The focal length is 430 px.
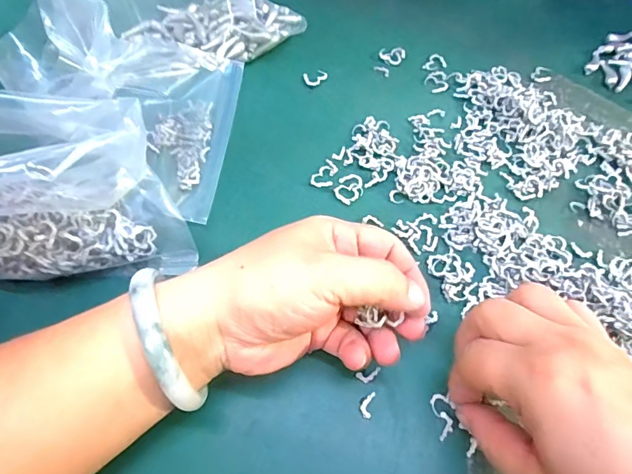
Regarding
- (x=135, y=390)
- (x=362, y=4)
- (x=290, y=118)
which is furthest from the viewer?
(x=362, y=4)

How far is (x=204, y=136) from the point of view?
31.4 cm

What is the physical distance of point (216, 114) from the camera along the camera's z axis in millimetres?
328

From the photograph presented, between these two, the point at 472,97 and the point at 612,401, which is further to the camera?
the point at 472,97

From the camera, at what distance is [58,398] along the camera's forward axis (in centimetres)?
17.3

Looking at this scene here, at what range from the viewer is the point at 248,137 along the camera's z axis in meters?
0.32

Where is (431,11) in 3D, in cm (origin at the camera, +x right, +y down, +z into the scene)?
(10.7, -20.9, 40.3)

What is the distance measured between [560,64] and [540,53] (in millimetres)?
19

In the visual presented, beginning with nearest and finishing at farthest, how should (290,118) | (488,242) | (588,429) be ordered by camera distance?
(588,429) < (488,242) < (290,118)

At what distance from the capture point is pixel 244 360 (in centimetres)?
19.3

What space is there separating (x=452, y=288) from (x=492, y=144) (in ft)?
0.40

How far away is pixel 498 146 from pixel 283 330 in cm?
23.0

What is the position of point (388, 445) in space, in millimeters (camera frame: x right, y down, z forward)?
(38, 109, 227)

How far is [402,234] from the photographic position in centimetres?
28.5

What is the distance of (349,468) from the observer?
0.22 m

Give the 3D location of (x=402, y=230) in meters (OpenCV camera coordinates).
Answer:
(0.057, -0.004, 0.287)

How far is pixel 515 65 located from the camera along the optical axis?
14.35 inches

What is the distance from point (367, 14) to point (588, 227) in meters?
0.26

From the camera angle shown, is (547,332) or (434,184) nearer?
(547,332)

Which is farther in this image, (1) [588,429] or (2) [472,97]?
(2) [472,97]

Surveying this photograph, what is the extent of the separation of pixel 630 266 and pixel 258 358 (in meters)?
0.24

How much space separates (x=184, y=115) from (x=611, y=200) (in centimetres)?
30.7

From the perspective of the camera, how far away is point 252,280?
180 mm
